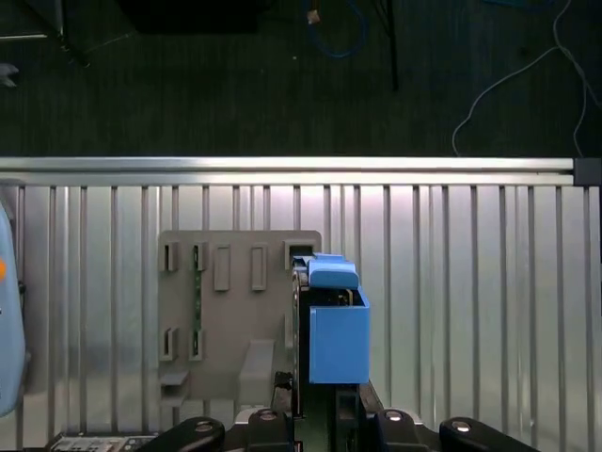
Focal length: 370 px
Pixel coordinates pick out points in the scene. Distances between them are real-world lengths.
What's the straight distance from the point at column 29, row 237 over to the point at column 151, row 99?

~37.7 inches

Straight-line distance, the point at column 171, row 95 to the point at column 340, row 41?

roughly 24.6 inches

Find the depth of the point at column 151, row 99.

50.8 inches, roughly.

distance from camera to the point at column 171, row 95?

The camera is 50.9 inches from the point at column 171, row 95.

what is distance of the point at column 425, row 355 to the camera

19.4 inches.

